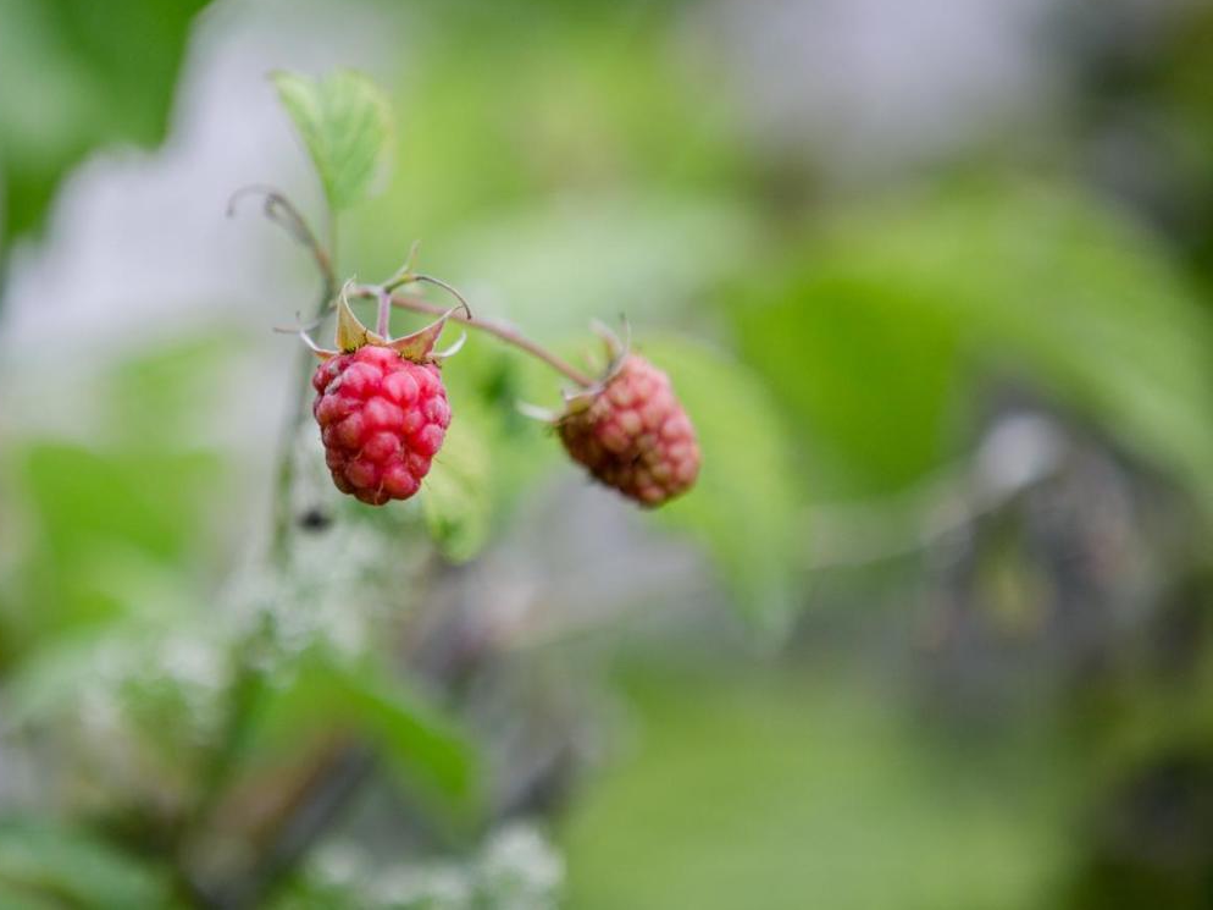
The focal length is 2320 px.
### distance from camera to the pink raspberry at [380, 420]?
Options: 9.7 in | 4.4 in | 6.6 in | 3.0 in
9.7 in

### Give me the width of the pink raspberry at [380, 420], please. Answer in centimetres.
1.4 cm.

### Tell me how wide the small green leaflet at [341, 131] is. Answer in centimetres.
1.1 cm.

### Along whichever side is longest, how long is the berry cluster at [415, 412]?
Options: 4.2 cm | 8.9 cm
4.2 cm

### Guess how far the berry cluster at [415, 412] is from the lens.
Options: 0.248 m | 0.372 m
0.248 m

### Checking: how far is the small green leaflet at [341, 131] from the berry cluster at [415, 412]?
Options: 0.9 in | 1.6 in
1.6 in

